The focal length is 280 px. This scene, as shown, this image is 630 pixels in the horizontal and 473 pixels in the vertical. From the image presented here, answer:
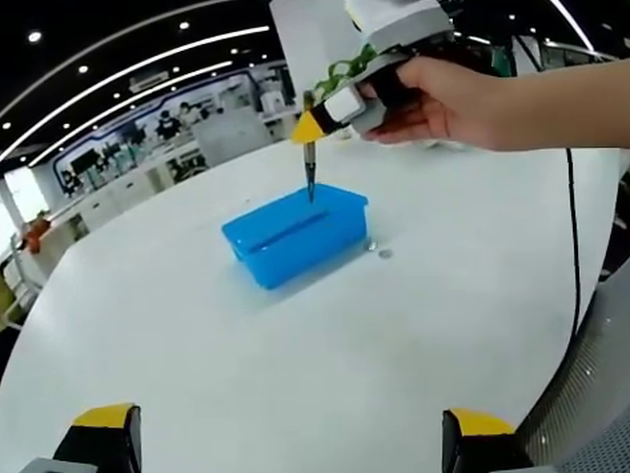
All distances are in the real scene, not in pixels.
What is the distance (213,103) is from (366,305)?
18.324ft

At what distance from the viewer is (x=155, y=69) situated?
157.90 inches

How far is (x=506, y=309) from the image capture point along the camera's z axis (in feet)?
0.713

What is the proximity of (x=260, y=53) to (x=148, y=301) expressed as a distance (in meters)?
5.566

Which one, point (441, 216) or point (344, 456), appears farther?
point (441, 216)

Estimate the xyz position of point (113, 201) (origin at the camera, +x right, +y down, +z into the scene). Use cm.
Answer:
(-186.4, -38.9, 215.3)

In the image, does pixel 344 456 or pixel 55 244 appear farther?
pixel 55 244

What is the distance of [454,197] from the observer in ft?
1.386

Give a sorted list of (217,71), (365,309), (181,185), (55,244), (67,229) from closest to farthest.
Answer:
(365,309), (181,185), (55,244), (67,229), (217,71)

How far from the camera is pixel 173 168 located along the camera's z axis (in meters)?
4.147

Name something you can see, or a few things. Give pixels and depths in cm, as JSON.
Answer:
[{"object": "washer", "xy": [385, 252], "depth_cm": 33.5}, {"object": "container", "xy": [299, 235], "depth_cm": 31.4}, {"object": "tweezers", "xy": [312, 176], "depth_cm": 29.1}]

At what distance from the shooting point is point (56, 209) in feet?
11.912

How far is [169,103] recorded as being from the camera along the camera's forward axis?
4422mm

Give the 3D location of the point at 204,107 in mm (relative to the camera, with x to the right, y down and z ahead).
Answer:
(-2043, -2543, 4727)

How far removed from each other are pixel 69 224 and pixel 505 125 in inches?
156.64

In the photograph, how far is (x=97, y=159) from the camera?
393.7 cm

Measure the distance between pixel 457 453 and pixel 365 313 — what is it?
0.196 m

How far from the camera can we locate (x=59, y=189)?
3.637 meters
